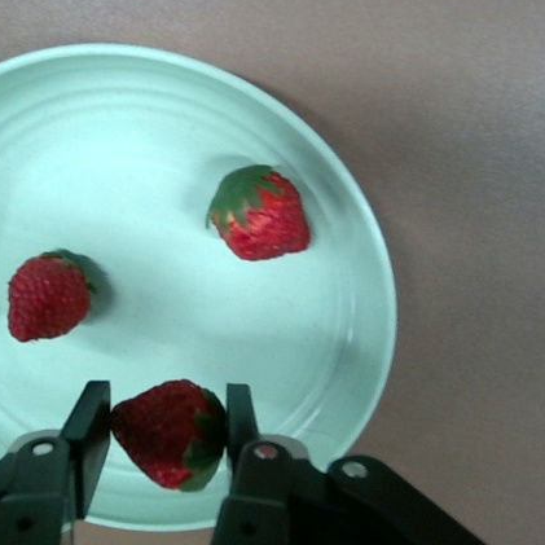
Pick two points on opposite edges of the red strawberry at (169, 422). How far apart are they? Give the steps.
Real size ≈ 3.2 cm
Edges: (153, 387), (199, 488)
Size in the image = √((199 − 153)² + (488 − 387)²) = 111 px
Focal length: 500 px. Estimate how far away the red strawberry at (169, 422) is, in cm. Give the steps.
Depth = focal length × real size ÷ size in the image = 500 × 3.2 ÷ 111 = 14.4 cm
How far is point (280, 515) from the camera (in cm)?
8.8
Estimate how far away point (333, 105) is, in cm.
17.5
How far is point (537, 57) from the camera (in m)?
0.162
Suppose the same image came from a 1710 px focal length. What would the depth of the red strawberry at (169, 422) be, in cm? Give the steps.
Depth = focal length × real size ÷ size in the image = 1710 × 3.2 ÷ 111 = 49.3 cm
